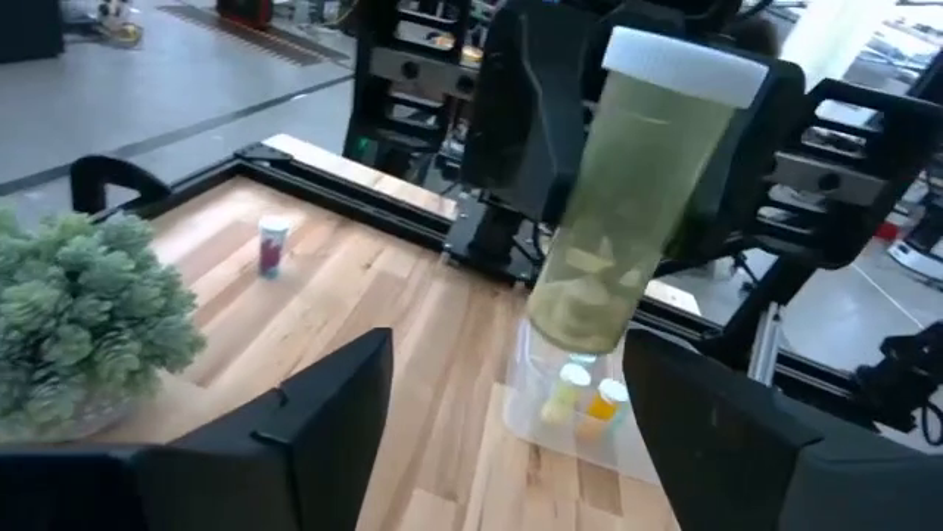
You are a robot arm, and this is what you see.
how long the white cap @ (679, 65) is, in mm?
around 25 mm
